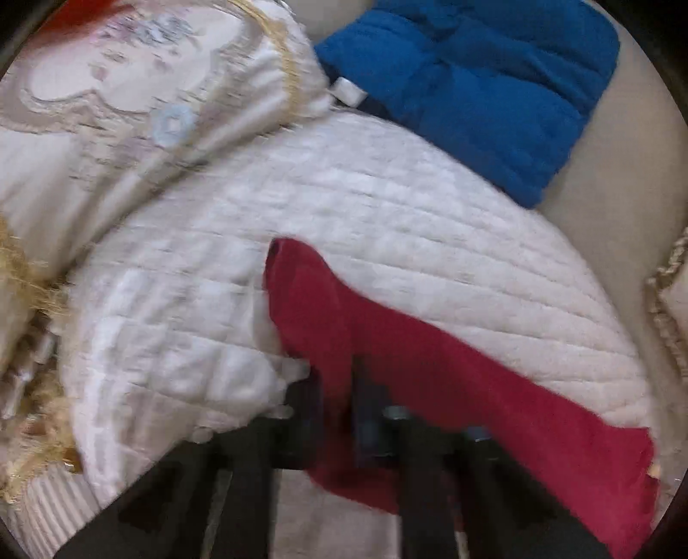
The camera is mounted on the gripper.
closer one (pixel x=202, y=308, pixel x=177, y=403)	pixel x=177, y=403
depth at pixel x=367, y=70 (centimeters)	27
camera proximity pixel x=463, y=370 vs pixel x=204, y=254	pixel x=463, y=370
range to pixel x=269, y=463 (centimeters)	6
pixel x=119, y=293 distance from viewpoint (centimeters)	12
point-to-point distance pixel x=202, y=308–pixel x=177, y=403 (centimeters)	5
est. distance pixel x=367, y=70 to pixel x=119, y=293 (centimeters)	39
